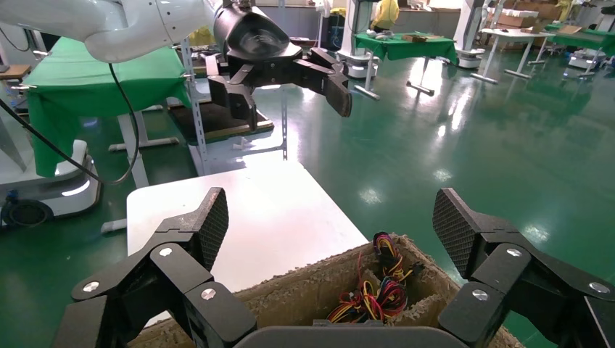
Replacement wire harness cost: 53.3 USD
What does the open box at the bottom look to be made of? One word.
Cardboard
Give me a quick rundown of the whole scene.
The view looks past two black gripper fingers at an open box holding a bundle of coloured wires, next to a white tabletop. Another robot arm with a black gripper reaches in from the upper left. Behind it is a large workspace with a shiny green floor, tables with green covers and other equipment.
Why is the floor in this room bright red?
It isn't red, it's green.
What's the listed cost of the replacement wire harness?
The replacement wire harness costs 53.3 USD.
Camera distance of the white table at (246, 209)? Measure in m. Leave out the unit.
0.95
